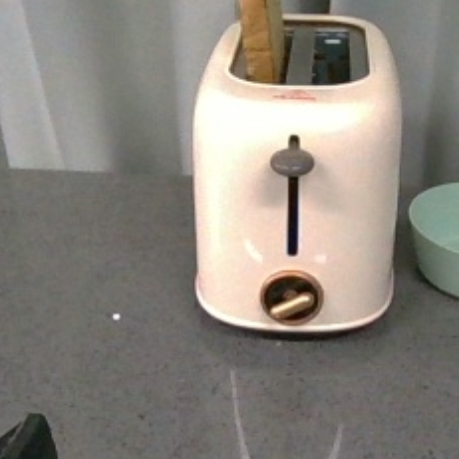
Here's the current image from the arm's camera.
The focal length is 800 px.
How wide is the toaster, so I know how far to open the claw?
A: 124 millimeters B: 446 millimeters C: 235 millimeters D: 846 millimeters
A
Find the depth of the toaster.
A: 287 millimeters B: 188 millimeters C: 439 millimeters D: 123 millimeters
C
